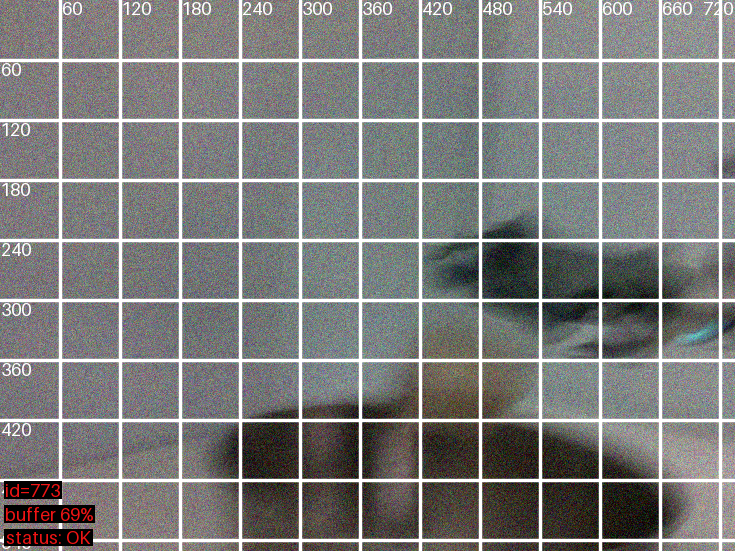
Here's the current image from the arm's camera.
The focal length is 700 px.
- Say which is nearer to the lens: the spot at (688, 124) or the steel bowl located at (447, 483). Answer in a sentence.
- Pretty sure it's the steel bowl located at (447, 483).
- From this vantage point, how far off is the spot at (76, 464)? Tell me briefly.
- About 55.2 cm from the camera.
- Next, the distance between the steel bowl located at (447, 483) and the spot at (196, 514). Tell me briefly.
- Around 17.2 cm.
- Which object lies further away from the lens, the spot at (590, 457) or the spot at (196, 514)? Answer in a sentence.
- The spot at (196, 514) sits farther back.
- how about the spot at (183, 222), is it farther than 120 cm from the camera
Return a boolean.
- False
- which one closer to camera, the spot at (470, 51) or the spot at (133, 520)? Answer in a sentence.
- The spot at (133, 520) is nearer the lens.
